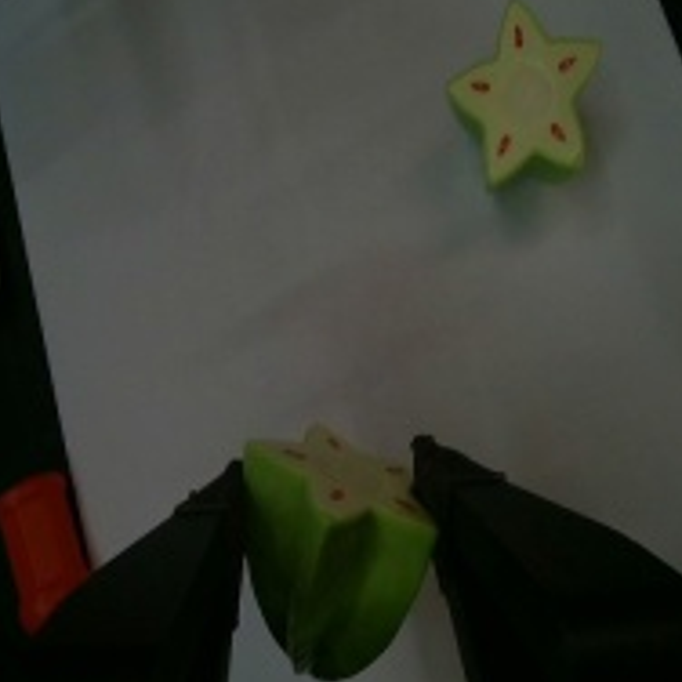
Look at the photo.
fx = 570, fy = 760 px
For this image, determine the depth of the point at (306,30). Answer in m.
0.229m or so.
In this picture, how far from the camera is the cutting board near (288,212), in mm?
Close to 221mm.
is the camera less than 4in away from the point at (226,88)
nope
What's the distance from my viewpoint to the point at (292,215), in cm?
The point at (292,215) sits about 22.1cm away.
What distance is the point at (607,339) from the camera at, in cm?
I'd estimate 19.3cm.
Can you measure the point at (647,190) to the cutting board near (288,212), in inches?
Straight line: 5.0in.
